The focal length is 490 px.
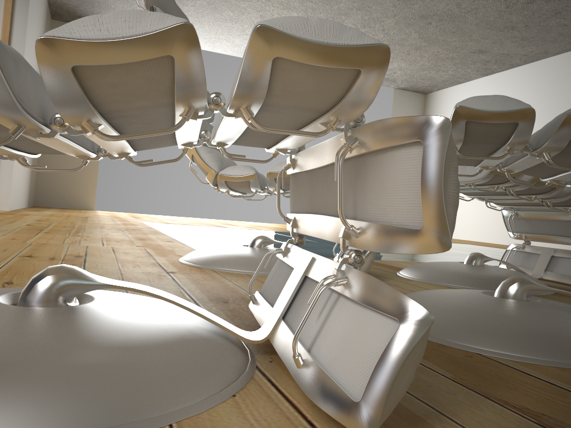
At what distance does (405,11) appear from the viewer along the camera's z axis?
5312 millimetres

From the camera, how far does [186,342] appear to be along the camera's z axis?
57 centimetres

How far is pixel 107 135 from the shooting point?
481 millimetres

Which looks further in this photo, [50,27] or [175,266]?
[50,27]

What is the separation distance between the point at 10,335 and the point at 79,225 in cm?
293

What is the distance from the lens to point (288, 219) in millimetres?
869

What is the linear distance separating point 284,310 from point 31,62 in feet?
17.2

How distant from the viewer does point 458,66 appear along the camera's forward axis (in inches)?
274

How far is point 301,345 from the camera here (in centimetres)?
55

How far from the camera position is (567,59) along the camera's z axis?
19.9 ft

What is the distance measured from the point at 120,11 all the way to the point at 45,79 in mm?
82

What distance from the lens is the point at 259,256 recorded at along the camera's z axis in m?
1.63

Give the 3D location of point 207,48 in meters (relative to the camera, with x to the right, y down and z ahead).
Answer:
(-1.12, -2.17, 7.13)

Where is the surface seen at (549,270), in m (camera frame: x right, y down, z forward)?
(1.02, 0.27, 1.90)

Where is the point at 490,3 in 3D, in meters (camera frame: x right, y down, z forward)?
(2.05, -1.96, 4.95)

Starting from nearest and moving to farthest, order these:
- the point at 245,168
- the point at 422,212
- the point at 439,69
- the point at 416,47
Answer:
1. the point at 422,212
2. the point at 245,168
3. the point at 416,47
4. the point at 439,69

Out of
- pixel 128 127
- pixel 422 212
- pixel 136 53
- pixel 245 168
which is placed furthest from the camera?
pixel 245 168

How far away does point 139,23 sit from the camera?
399mm

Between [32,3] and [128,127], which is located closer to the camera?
[128,127]

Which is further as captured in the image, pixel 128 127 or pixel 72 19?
pixel 72 19

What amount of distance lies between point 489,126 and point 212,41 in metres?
6.46

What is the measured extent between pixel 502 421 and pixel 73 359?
444 millimetres

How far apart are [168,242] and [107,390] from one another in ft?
6.72
